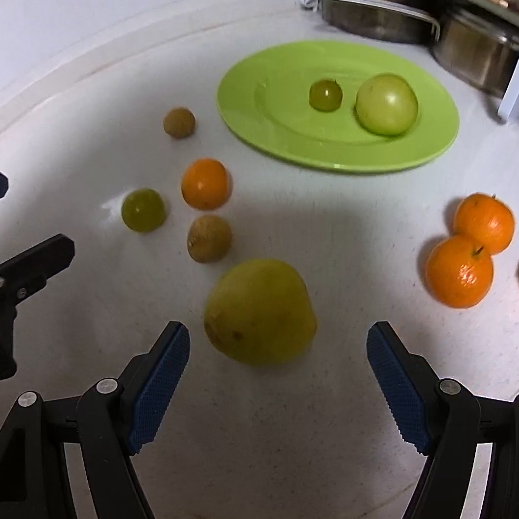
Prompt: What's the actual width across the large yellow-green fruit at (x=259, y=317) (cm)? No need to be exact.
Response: I'd estimate 5 centimeters.

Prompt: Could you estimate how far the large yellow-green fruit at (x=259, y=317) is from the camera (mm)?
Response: Roughly 115 millimeters from the viewpoint.

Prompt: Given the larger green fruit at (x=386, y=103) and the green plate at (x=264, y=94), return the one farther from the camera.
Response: The green plate sits farther back.

